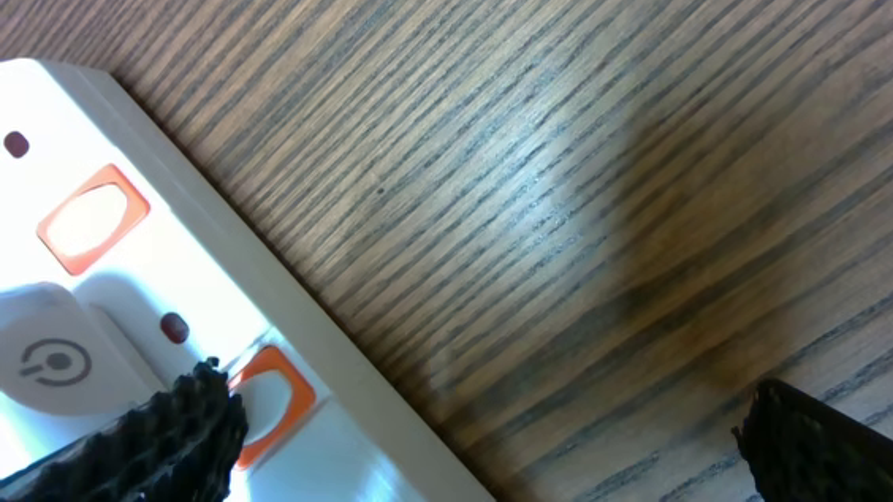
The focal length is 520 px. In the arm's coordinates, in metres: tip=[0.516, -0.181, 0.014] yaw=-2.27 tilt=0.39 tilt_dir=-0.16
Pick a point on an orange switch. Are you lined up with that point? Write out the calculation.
Orange switch: at (285, 384)
Going straight down, the gripper lands at: (521, 361)
Gap right in the picture ≈ -0.047 m
Gap up in the picture ≈ -0.002 m
Picture right, in the arm's axes = (cos(yaw), sin(yaw)) = (cos(-2.27), sin(-2.27)) = (-0.644, -0.765)
Picture up, in the arm's axes = (-sin(yaw), cos(yaw)) = (0.765, -0.644)
Move = gap right × picture right + gap up × picture up = -0.047 × (-0.644, -0.765) + (-0.002) × (0.765, -0.644) = (0.029, 0.037) m
Target = tip + move = (0.516, -0.181) + (0.029, 0.037) = (0.545, -0.144) m
Length of the move = √(0.029² + 0.037²) = 0.047 m
Lined up (within 0.02 m)? 0.047 ≥ 0.02, so no
